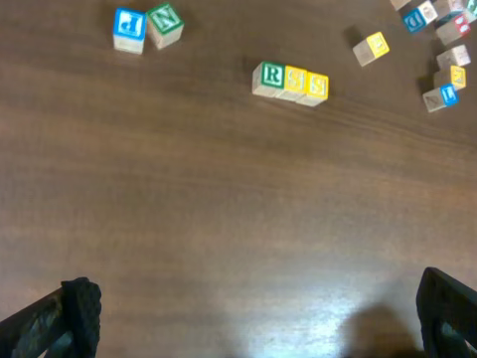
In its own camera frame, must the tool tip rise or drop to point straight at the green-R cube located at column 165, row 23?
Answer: Up
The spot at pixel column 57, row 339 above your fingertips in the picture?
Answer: No
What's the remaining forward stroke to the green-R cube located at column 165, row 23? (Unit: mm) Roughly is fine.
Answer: 311 mm
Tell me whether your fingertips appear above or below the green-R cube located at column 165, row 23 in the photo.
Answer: Below
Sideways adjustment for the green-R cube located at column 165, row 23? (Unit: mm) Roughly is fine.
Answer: 89 mm left
